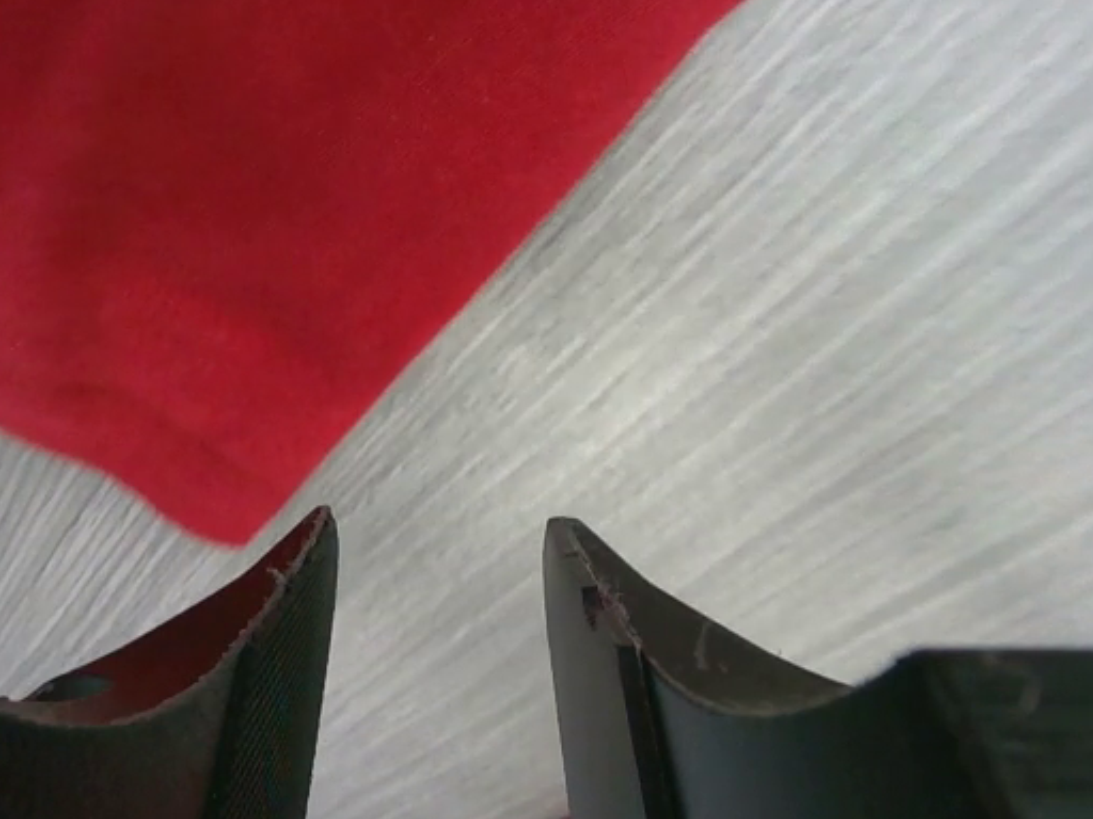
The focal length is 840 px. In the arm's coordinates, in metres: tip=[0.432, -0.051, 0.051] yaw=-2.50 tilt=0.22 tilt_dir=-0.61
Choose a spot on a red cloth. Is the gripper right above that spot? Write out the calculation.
Red cloth: pixel (156, 173)
Where the gripper would land: (460, 399)
Offset right in the picture ≈ -0.054 m
Offset up in the picture ≈ 0.050 m
Picture right, in the arm's axes = (cos(yaw), sin(yaw)) = (cos(-2.50), sin(-2.50)) = (-0.801, -0.598)
Picture up, in the arm's axes = (-sin(yaw), cos(yaw)) = (0.598, -0.801)
Move = offset right · picture right + offset up · picture up = -0.054 · (-0.801, -0.598) + 0.050 · (0.598, -0.801) = (0.073, -0.008) m
New position = tip + move = (0.432, -0.051) + (0.073, -0.008) = (0.505, -0.059) m
Length of the move = √(0.073² + (-0.008)²) = 0.073 m
Lined up (within 0.02 m)? 0.073 ≥ 0.02, so no
